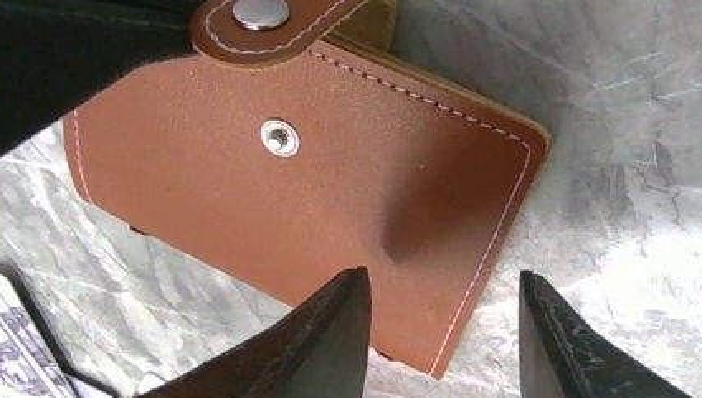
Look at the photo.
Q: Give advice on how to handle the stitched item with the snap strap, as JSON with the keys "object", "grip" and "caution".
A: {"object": "stitched leather case", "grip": "pinch gently across the closed body", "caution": "avoid pulling on the loose strap or scratching the surface"}
Q: Find the distance between point x=245, y=397 and the camera.
A: About 8.4 centimetres from the camera.
Q: How far is it from point x=504, y=230 over to the card holder located at x=303, y=174?
A: ~4.2 centimetres
Q: What's the range from the camera to point x=504, y=230?
A: Maybe 14.3 centimetres.
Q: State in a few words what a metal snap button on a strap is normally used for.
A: Fastening something closed
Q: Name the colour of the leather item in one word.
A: Brown
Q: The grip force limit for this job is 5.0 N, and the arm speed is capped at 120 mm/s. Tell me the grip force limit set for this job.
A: The grip force limit for this job is 5.0 N.
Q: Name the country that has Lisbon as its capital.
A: Lisbon is the capital of Portugal.
